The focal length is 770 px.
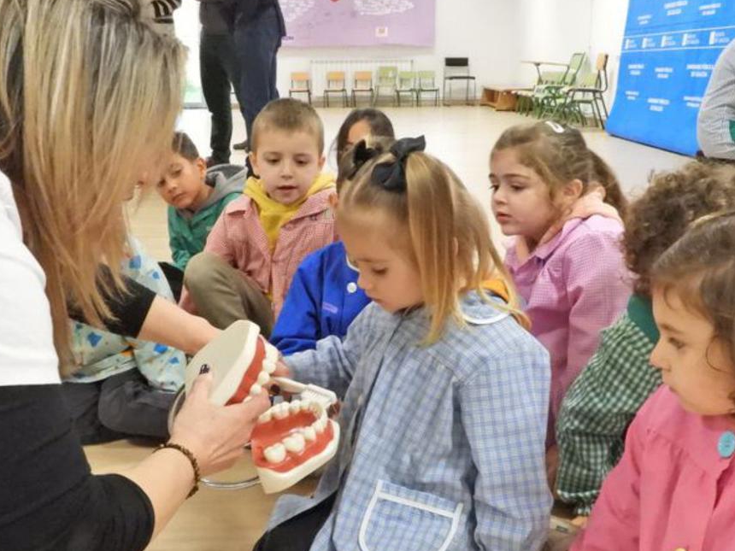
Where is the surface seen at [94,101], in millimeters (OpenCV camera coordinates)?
(-270, -172, 764)

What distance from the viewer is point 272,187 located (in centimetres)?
209

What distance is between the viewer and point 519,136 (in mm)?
1769

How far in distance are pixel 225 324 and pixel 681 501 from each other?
52.5 inches

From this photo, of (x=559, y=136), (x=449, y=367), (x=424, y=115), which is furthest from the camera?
(x=424, y=115)

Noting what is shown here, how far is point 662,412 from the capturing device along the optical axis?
1.03 m

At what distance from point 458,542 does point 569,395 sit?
442 millimetres

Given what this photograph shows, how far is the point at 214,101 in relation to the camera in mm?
3938

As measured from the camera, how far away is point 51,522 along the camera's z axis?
71cm

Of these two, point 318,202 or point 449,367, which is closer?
point 449,367

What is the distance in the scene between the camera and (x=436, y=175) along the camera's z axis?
3.71 feet

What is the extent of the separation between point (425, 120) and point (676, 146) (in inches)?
172

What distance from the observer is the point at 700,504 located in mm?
923

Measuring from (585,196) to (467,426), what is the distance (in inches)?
32.4

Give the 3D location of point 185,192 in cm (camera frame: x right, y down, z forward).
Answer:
(-57, -26, 241)

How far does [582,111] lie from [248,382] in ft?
29.8

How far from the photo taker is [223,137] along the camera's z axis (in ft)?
13.3

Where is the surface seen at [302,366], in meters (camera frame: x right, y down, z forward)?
(-0.12, 0.16, 1.40)

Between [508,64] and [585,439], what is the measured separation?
1311cm

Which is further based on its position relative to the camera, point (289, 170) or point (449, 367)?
point (289, 170)

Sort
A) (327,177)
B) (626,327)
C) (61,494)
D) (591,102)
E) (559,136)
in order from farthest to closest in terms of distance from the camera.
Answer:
(591,102)
(327,177)
(559,136)
(626,327)
(61,494)

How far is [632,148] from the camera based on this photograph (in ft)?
22.3
